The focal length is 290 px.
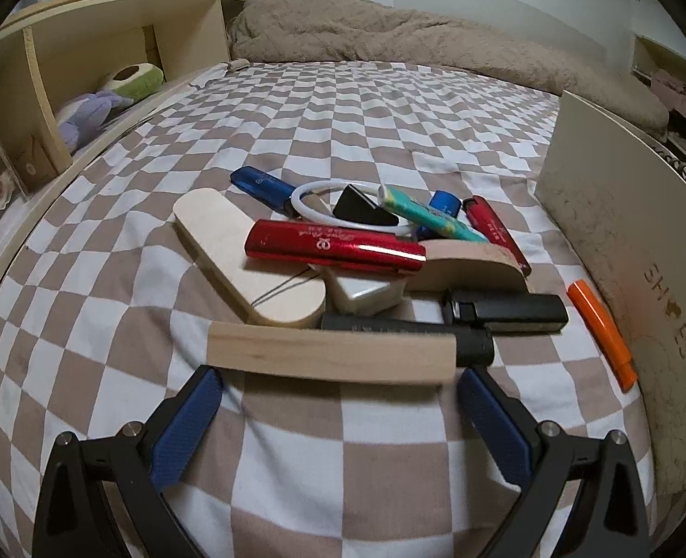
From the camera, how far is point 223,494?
2.88 inches

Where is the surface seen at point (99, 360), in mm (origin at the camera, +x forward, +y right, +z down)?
(100, -123, 40)

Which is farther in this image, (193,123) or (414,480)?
(193,123)

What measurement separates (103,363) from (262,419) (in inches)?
3.53

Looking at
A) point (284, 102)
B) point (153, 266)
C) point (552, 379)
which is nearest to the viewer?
point (552, 379)

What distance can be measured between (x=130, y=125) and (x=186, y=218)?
389 millimetres

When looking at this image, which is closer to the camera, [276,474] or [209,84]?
[276,474]

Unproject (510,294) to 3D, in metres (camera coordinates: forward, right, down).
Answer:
(0.134, 0.090, 0.007)

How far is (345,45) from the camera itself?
63.1 centimetres

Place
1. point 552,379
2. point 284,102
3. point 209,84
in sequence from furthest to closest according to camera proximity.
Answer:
point 209,84
point 284,102
point 552,379

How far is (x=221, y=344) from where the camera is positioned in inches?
3.93

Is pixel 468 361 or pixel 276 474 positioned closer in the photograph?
pixel 276 474

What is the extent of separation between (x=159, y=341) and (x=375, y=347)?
97 mm

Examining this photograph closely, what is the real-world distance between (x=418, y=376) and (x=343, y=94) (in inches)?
18.20

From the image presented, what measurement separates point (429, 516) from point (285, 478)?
0.178 feet

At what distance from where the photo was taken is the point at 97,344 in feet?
0.346

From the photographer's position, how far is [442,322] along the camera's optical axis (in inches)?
5.27

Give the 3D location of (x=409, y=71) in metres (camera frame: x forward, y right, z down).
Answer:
(0.579, 0.174, -0.536)

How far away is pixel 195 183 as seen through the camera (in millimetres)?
207

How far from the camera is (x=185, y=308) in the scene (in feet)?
0.395

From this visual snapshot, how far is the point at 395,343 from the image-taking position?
0.333 ft

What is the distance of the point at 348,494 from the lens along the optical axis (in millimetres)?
79

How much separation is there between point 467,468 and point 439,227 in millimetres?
122
